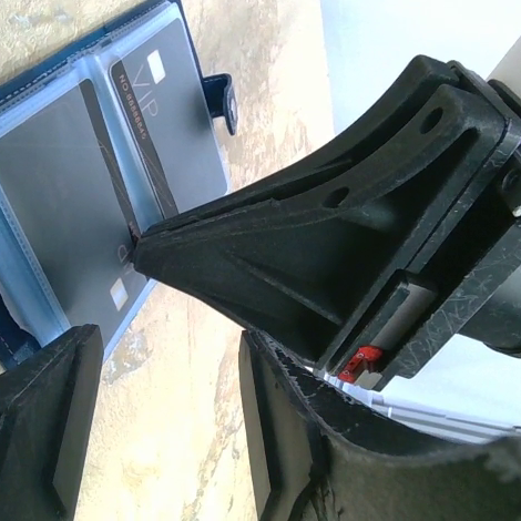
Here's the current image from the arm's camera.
The distance from the camera to the card holder at (22, 183) is 14 centimetres.
To reach the card holder at (22, 183), the hand has to go left.
